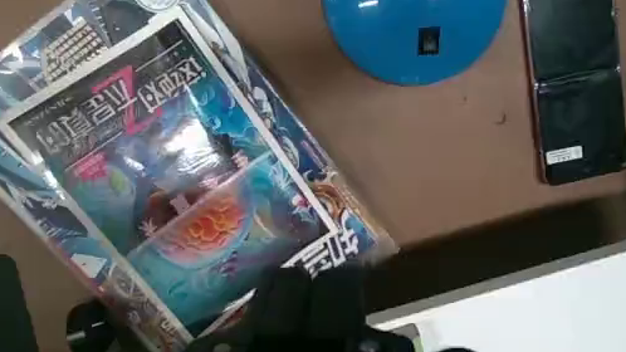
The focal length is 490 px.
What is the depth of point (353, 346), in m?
0.098
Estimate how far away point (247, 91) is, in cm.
36.3
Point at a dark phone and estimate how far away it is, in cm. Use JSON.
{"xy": [568, 11], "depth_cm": 37.8}
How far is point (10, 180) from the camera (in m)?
0.360
